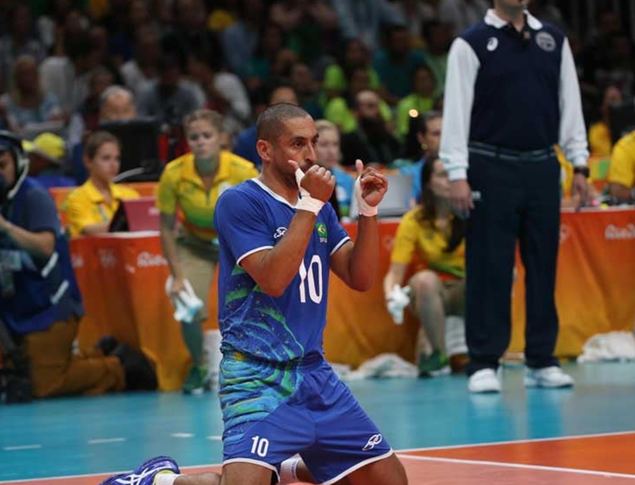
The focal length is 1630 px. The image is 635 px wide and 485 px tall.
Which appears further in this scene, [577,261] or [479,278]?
[577,261]

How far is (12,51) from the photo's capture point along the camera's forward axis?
1650 cm

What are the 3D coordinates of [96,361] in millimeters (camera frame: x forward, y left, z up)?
(10810, 1465, -791)

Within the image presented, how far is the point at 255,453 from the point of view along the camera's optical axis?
5.40 meters

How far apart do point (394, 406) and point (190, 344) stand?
2004 millimetres

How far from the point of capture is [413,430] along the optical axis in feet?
25.6

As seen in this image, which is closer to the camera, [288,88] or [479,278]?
[479,278]

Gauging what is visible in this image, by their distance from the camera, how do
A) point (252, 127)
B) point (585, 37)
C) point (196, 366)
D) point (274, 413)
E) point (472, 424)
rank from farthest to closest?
point (585, 37)
point (252, 127)
point (196, 366)
point (472, 424)
point (274, 413)

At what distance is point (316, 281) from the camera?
18.8ft

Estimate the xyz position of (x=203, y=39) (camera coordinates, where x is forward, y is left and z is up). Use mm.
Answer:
(17289, 1211, 2154)

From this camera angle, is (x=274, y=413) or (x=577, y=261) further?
(x=577, y=261)

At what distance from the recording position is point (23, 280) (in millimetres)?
10445

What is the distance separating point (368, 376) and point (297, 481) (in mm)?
5324

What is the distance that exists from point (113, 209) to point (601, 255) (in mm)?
3517

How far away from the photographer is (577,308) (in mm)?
11469

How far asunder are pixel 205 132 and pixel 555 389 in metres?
2.84

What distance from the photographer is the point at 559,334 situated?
11477 millimetres

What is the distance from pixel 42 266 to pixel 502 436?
404cm

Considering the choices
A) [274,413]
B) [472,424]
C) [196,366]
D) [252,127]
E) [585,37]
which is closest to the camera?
[274,413]

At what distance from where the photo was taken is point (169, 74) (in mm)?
15844

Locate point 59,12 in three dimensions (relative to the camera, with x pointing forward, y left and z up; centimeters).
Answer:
(1706, 270, 241)

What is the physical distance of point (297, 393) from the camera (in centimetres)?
558

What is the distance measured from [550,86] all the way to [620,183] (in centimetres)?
297
